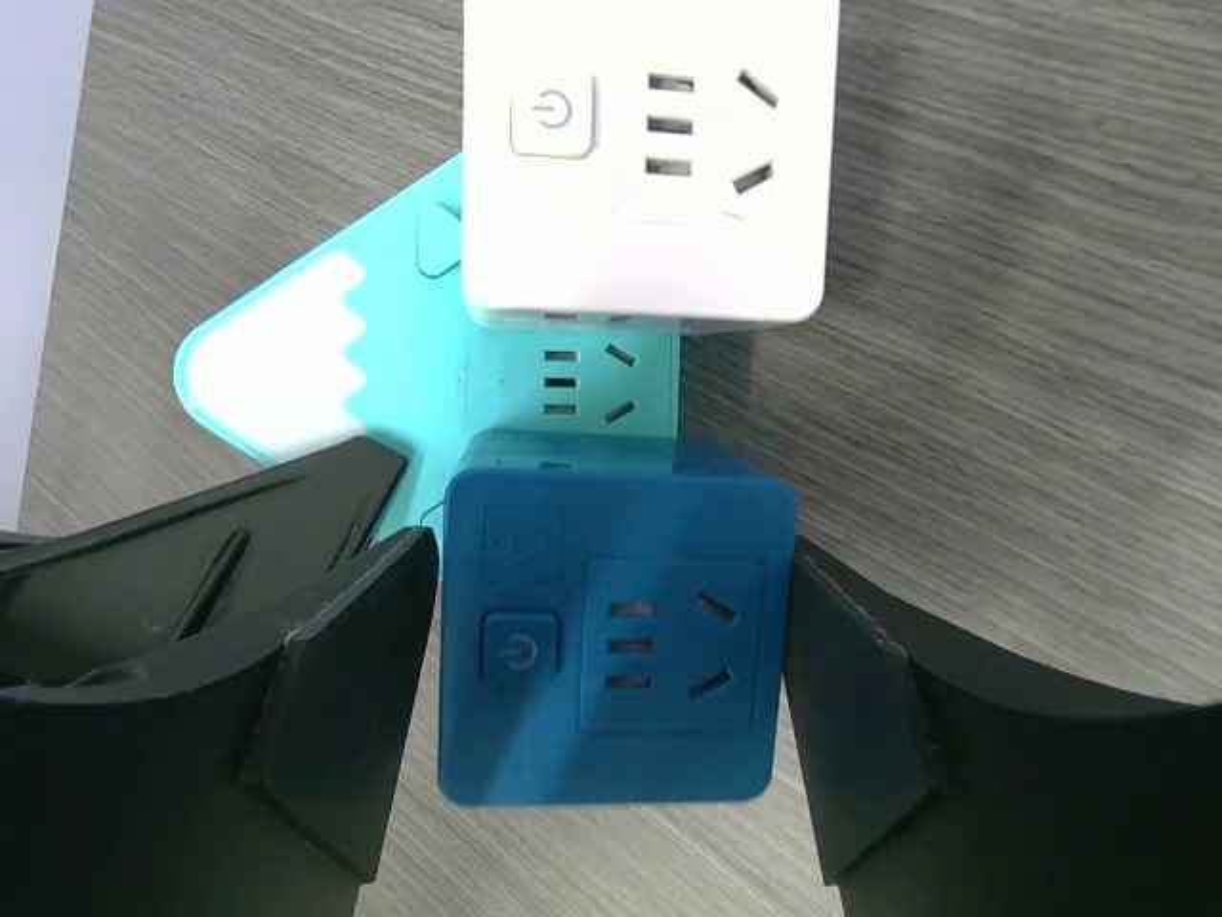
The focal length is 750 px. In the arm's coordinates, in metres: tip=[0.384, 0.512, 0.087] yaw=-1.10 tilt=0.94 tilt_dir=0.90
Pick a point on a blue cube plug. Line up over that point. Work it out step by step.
Blue cube plug: pixel (611, 652)
Where the gripper would land: (599, 547)
Gap right in the image ≈ 0.016 m
Gap up in the image ≈ -0.013 m
Image right, in the arm's axes = (cos(yaw), sin(yaw)) = (cos(-1.10), sin(-1.10)) = (0.454, -0.891)
Image up, in the arm's axes = (-sin(yaw), cos(yaw)) = (0.891, 0.454)
Move = gap right · image right + gap up · image up = 0.016 · (0.454, -0.891) + (-0.013) · (0.891, 0.454) = (-0.004, -0.020) m
New position = tip + move = (0.384, 0.512) + (-0.004, -0.020) = (0.380, 0.492) m
Distance to move = √((-0.004)² + (-0.020)²) = 0.02040 m
Already lined up (within 0.02 m)? 0.02040 ≥ 0.02, so no
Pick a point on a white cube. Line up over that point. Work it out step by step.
White cube: pixel (650, 155)
Where the gripper would land: (599, 547)
Gap right in the image ≈ 0.024 m
Gap up in the image ≈ 0.066 m
Image right, in the arm's axes = (cos(yaw), sin(yaw)) = (cos(-1.10), sin(-1.10)) = (0.454, -0.891)
Image up, in the arm's axes = (-sin(yaw), cos(yaw)) = (0.891, 0.454)
Move = gap right · image right + gap up · image up = 0.024 · (0.454, -0.891) + 0.066 · (0.891, 0.454) = (0.070, 0.009) m
New position = tip + move = (0.384, 0.512) + (0.070, 0.009) = (0.454, 0.521) m
Distance to move = √(0.070² + 0.009²) = 0.071 m
Already lined up (within 0.02 m)? 0.071 ≥ 0.02, so no
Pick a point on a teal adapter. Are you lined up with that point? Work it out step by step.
Teal adapter: pixel (365, 352)
Where the gripper would land: (599, 547)
Gap right in the image ≈ -0.056 m
Gap up in the image ≈ 0.041 m
Image right, in the arm's axes = (cos(yaw), sin(yaw)) = (cos(-1.10), sin(-1.10)) = (0.454, -0.891)
Image up, in the arm's axes = (-sin(yaw), cos(yaw)) = (0.891, 0.454)
Move = gap right · image right + gap up · image up = -0.056 · (0.454, -0.891) + 0.041 · (0.891, 0.454) = (0.011, 0.069) m
New position = tip + move = (0.384, 0.512) + (0.011, 0.069) = (0.395, 0.581) m
Distance to move = √(0.011² + 0.069²) = 0.070 m
Lined up (within 0.02 m)? 0.070 ≥ 0.02, so no
